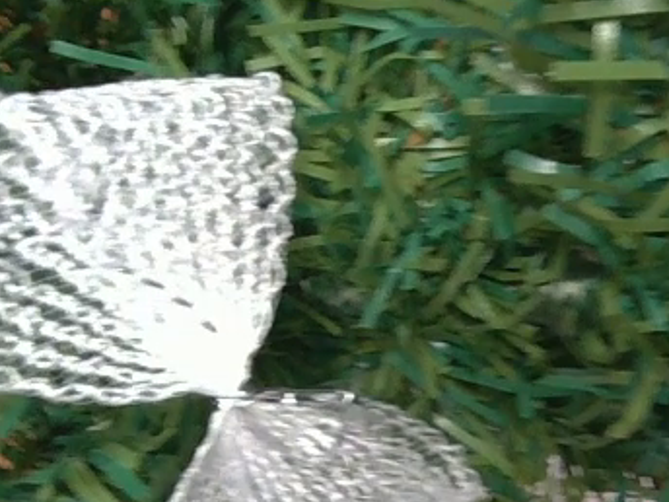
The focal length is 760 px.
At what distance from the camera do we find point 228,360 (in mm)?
100

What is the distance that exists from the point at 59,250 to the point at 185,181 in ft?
0.05

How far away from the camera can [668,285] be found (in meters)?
0.09

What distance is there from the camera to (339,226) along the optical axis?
121mm

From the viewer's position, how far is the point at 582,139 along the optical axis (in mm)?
94

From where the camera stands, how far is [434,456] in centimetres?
10.9

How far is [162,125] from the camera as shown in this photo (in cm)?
9.6

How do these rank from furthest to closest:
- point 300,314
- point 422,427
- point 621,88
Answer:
1. point 300,314
2. point 422,427
3. point 621,88

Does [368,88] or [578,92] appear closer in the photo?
[578,92]

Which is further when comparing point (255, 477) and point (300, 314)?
point (300, 314)

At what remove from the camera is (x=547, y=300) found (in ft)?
0.35

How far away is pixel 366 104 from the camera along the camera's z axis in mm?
121

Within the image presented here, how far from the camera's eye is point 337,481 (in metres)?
0.10

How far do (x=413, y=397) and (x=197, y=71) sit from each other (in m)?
0.06

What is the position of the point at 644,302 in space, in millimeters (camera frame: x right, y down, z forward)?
(38, 6, 89)

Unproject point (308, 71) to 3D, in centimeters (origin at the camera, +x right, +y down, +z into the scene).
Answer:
(-0.4, -2.7, 12.0)

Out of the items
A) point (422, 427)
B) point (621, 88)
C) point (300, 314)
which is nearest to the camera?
point (621, 88)

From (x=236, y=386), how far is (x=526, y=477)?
5.9cm

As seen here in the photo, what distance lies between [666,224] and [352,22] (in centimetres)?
5.7

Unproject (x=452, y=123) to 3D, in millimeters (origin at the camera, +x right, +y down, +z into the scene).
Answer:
(19, -20, 119)

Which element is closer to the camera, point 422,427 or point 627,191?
point 627,191

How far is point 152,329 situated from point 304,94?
45 millimetres
